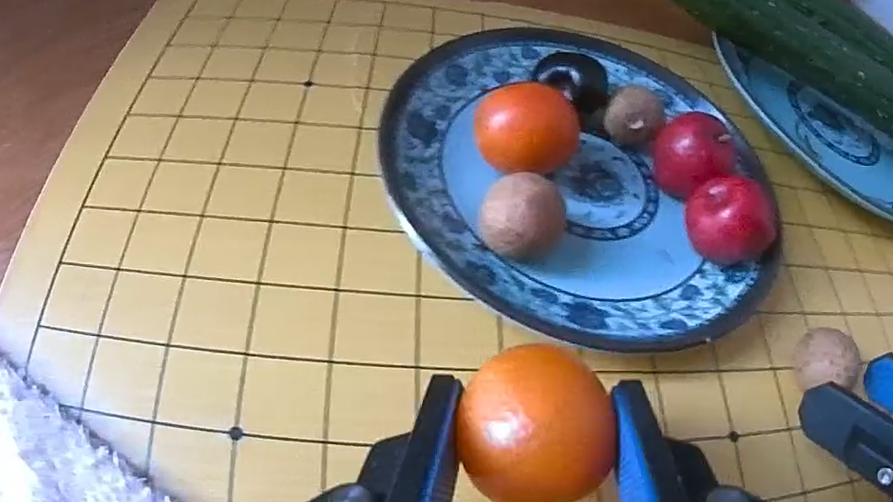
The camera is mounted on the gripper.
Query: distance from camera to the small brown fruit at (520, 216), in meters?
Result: approx. 0.156 meters
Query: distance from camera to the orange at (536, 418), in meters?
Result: approx. 0.102 meters
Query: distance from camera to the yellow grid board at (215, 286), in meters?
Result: approx. 0.144 meters
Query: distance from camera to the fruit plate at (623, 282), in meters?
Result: approx. 0.178 meters
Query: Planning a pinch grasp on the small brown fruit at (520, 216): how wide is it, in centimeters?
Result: approx. 2.5 centimeters
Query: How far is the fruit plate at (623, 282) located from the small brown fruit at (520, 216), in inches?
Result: approx. 1.7 inches
